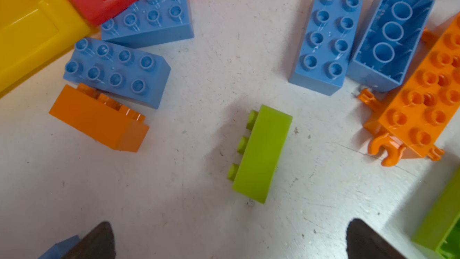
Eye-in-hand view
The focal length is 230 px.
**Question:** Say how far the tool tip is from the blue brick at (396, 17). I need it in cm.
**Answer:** 16.4

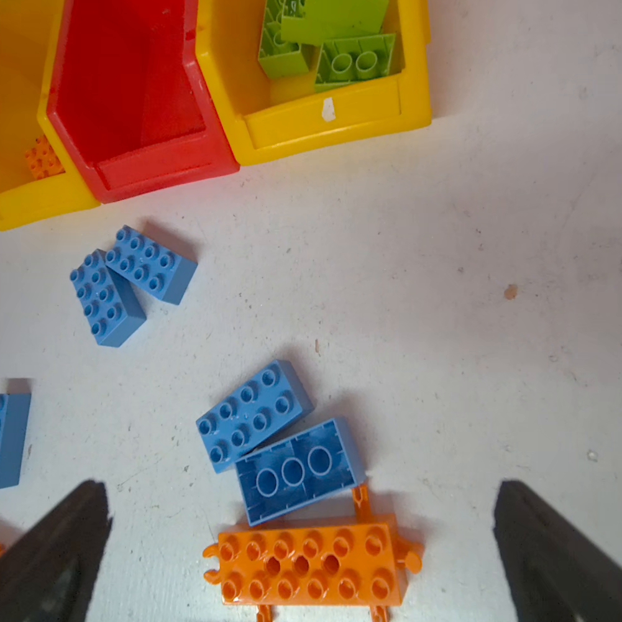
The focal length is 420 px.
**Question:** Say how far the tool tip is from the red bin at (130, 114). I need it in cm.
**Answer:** 33.1

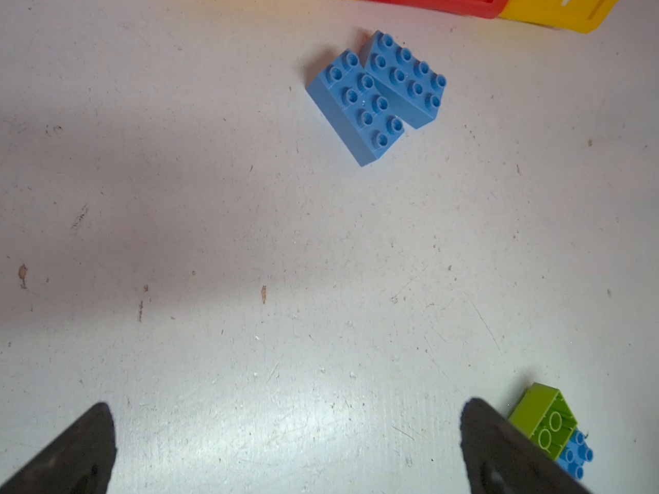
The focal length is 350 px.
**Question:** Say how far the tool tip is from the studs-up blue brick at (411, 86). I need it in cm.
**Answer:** 21.7

